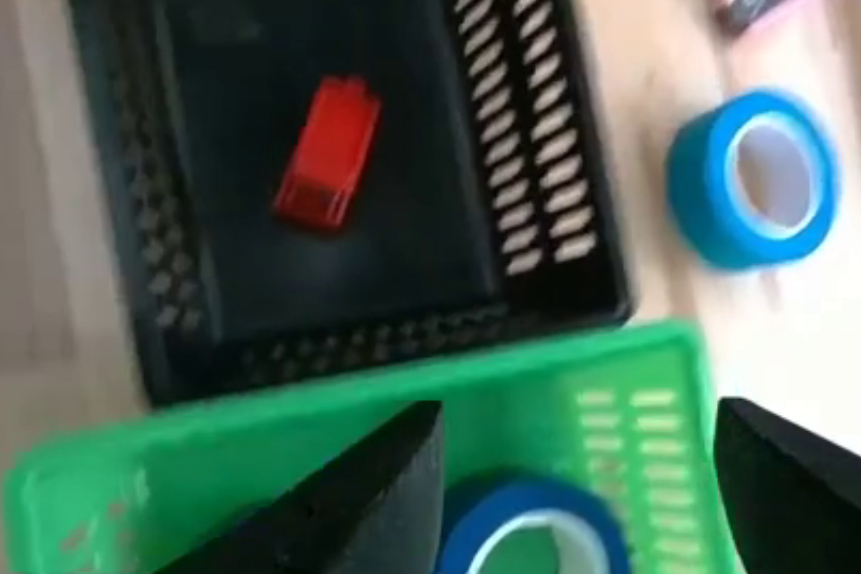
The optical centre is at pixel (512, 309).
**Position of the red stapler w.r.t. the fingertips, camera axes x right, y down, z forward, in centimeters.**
[-6.1, -5.8, 6.7]

